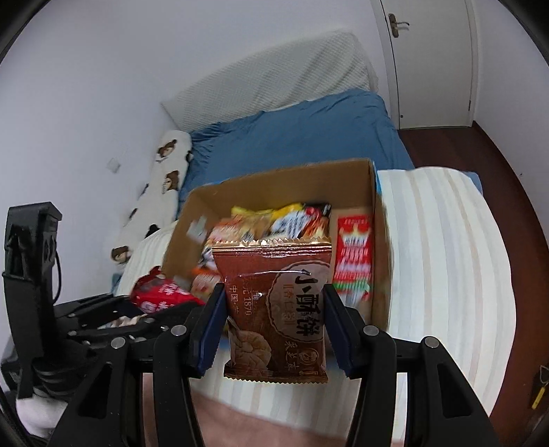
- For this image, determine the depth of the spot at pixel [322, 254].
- about 10.7cm
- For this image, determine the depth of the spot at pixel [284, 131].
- about 114.3cm
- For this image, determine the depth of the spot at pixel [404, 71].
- about 102.2cm
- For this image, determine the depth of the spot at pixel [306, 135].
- about 103.1cm
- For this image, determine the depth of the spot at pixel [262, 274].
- about 11.0cm
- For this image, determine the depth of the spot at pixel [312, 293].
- about 10.7cm
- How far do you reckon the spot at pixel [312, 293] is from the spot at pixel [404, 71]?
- about 168.4cm
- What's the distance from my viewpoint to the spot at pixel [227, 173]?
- about 114.4cm
